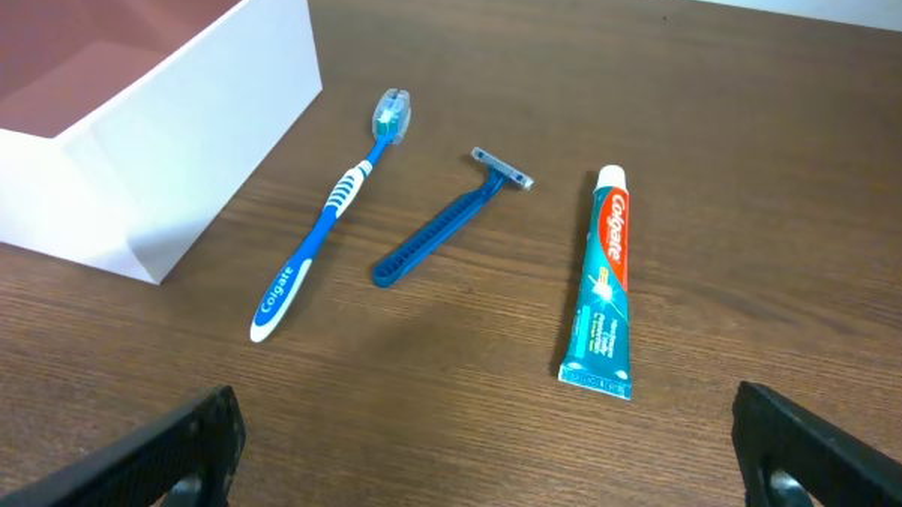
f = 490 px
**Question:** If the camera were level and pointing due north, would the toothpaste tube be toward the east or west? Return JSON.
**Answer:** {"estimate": "east"}

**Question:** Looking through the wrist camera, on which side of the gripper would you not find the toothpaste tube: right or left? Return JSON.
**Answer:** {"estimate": "left"}

